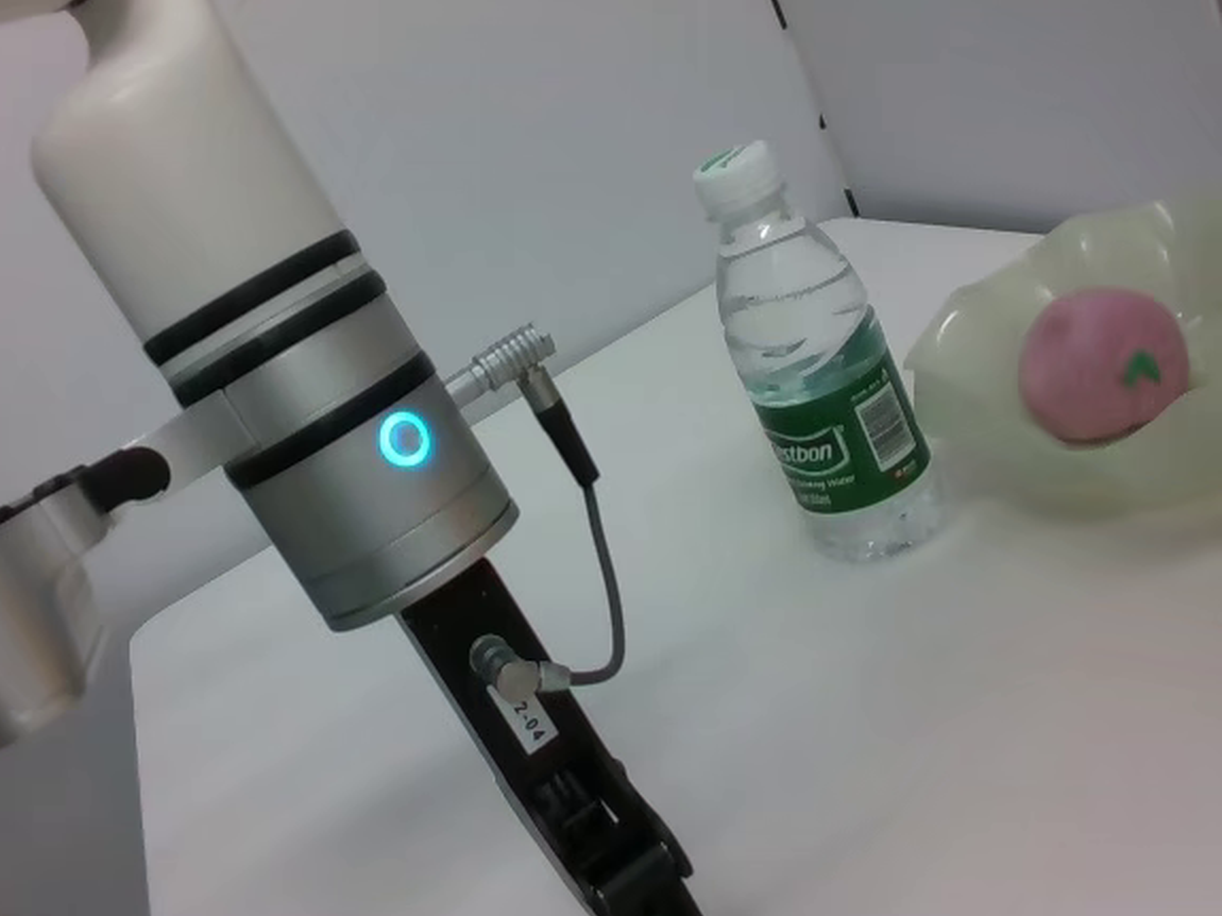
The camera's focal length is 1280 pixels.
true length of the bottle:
182 mm
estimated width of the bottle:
57 mm
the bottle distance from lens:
503 mm
